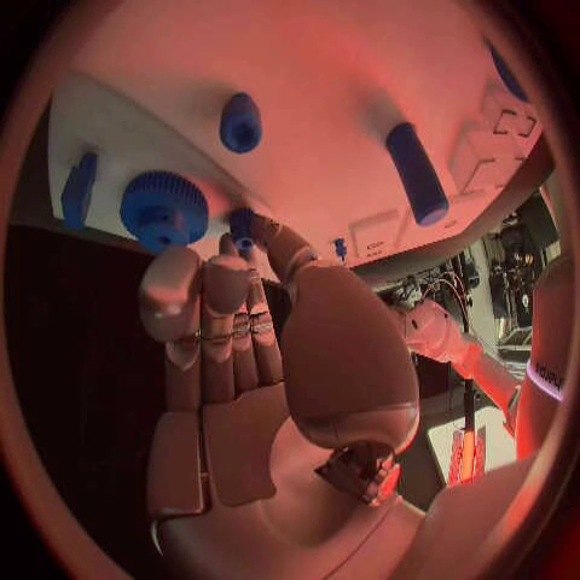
The camera sees the point at (348, 139) at a depth of 6.1 centimeters.
From the camera's viewpoint, the farther of the point at (204, 146) and the point at (360, 245) is the point at (360, 245).
Between the point at (301, 219) and the point at (361, 166), the lens is nearest to the point at (361, 166).
The point at (301, 219) and the point at (348, 139) are 7.4 centimeters apart.
In camera coordinates, the point at (370, 212) has a depth of 13.0 centimeters.
From where the picture was taken, the point at (334, 160) is about 7.4 centimeters away.
